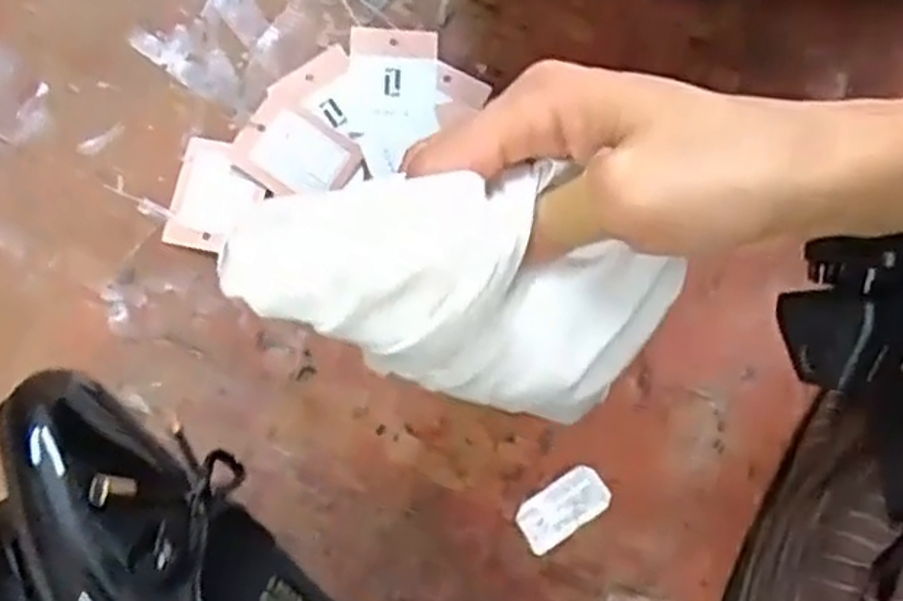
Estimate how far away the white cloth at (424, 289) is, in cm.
27.2
